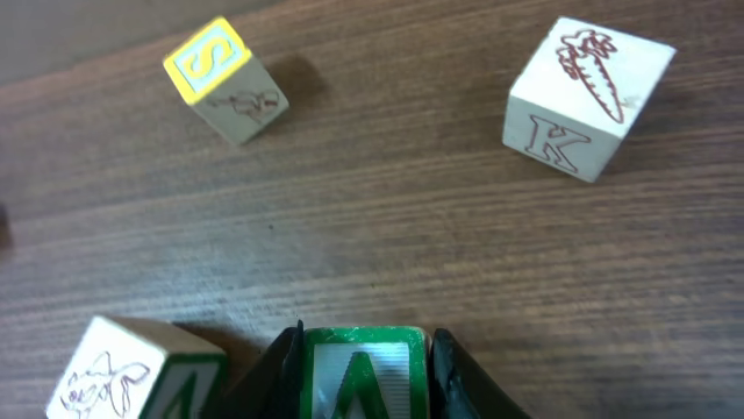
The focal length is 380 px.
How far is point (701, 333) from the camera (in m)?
0.098
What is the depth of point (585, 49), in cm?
10.2
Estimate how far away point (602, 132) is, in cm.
9.4
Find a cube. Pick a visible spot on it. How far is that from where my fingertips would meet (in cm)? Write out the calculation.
Where the fingertips would meet: at (367, 347), depth ≈ 9.5 cm
Cube: at (587, 80), depth ≈ 9.8 cm
Forward = object depth - fingertip depth = 9.8 - 9.5 = 0.3 cm
Right of the fingertips ≈ 5.8 cm
Down from the fingertips ≈ -6.8 cm
Straight-line distance = sqrt(forward^2 + right^2 + down^2) = sqrt(0.3^2 + 5.8^2 + (-6.8)^2) = 8.9 cm
